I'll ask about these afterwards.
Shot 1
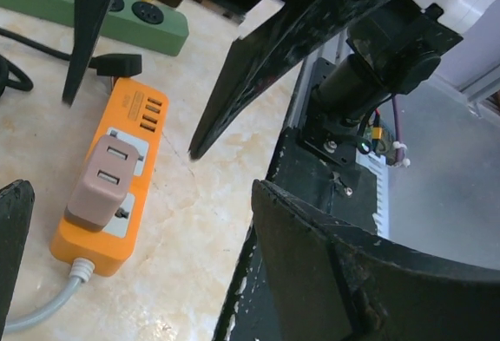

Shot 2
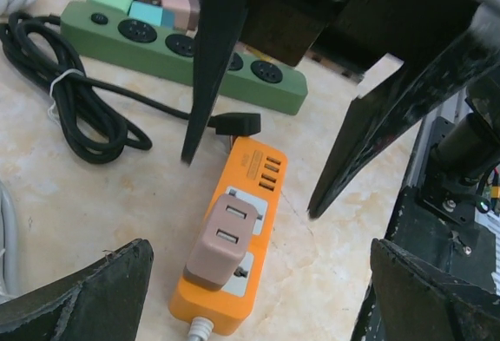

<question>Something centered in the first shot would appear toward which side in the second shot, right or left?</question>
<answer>Right.</answer>
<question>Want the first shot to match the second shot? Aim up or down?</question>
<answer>Up.</answer>
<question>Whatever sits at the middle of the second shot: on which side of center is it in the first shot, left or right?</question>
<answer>Left.</answer>
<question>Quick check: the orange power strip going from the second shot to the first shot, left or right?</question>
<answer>Left.</answer>
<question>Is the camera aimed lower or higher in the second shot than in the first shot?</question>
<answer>Higher.</answer>
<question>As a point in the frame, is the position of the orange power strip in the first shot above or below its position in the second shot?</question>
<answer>Above.</answer>
